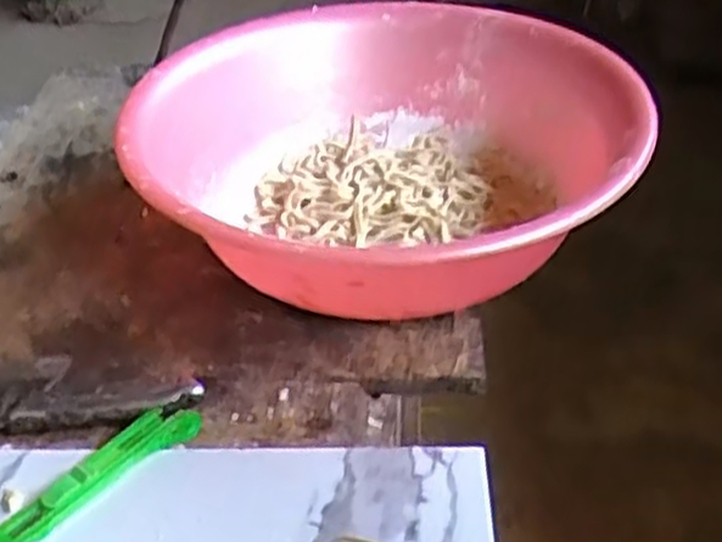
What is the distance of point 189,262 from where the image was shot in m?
0.717

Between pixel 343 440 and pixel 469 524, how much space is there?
0.337 feet

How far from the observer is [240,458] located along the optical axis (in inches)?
21.59

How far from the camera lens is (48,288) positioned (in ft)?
2.331

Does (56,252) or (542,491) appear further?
(542,491)

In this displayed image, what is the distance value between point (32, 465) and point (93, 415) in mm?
48

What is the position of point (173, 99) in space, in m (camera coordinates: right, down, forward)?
(-0.155, -0.142, 0.726)

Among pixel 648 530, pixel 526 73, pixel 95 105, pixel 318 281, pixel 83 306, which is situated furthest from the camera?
pixel 648 530

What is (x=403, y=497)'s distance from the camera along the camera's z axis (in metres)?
0.518

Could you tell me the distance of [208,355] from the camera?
2.109ft

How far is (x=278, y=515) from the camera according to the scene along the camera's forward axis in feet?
1.702

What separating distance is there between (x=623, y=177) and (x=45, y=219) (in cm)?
50.1

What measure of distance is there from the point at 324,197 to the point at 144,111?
16.7cm

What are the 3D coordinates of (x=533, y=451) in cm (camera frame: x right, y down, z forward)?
(31.1, 32.4, 159.3)

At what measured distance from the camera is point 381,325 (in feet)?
2.138

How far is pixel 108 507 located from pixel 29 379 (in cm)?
14.9

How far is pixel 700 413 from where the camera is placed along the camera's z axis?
175.9 centimetres

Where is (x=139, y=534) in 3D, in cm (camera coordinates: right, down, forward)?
(-12.7, 15.1, 50.7)

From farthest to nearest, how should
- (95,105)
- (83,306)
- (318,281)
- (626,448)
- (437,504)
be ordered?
(626,448)
(95,105)
(83,306)
(318,281)
(437,504)

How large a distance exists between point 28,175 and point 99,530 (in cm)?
44.7

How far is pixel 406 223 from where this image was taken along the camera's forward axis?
0.709 meters

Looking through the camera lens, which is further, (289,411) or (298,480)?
(289,411)
